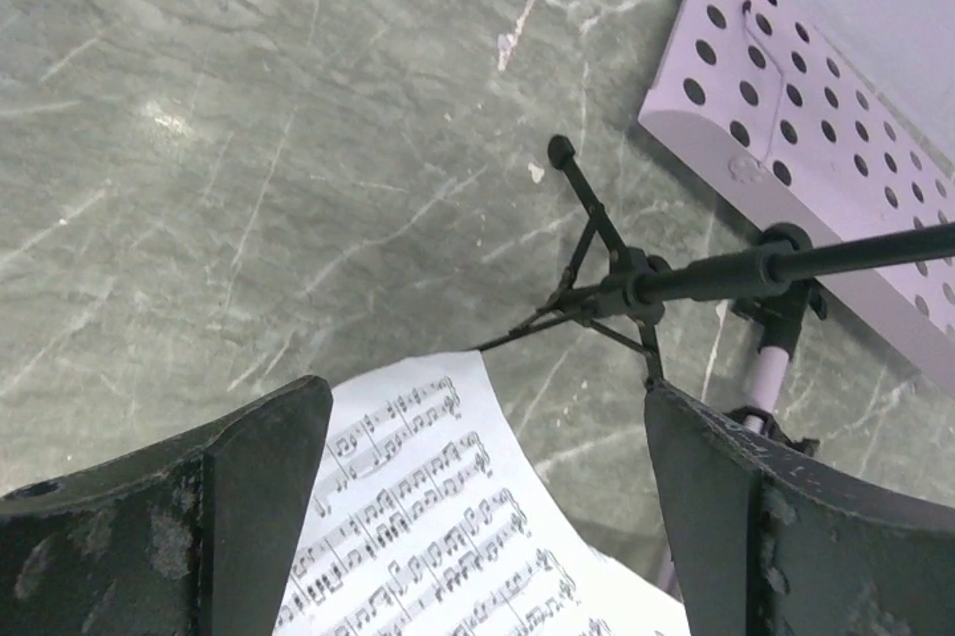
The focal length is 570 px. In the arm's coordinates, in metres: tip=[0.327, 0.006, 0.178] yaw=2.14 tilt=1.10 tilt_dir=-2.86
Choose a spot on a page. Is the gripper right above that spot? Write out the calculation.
Page: pixel (445, 550)
Spot straight below the gripper: (339, 392)
Gap right in the picture: about 0.061 m
Gap up in the picture: about -0.087 m
Picture right, in the arm's axes = (cos(yaw), sin(yaw)) = (cos(2.14), sin(2.14)) = (-0.539, 0.842)
Picture up, in the arm's axes = (-sin(yaw), cos(yaw)) = (-0.842, -0.539)
Move = gap right * picture right + gap up * picture up = 0.061 * (-0.539, 0.842) + (-0.087) * (-0.842, -0.539) = (0.040, 0.098) m
Goal = tip + move = (0.327, 0.006) + (0.040, 0.098) = (0.367, 0.104) m
Distance to move = sqrt(0.040^2 + 0.098^2) = 0.106 m
Lined up (within 0.02 m)? 0.106 >= 0.02, so no
